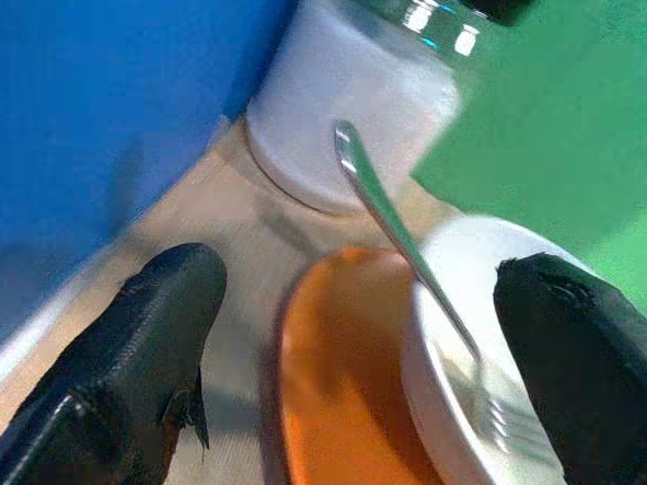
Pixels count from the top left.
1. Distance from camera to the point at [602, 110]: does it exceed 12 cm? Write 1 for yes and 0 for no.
1
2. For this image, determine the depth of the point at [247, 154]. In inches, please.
approximately 11.0 in
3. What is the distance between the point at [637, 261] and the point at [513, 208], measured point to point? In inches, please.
approximately 4.4 in
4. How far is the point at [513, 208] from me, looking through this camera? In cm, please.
approximately 35.2 cm
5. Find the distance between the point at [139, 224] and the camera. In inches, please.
approximately 8.4 in
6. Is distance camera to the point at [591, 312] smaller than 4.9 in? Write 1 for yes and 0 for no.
1
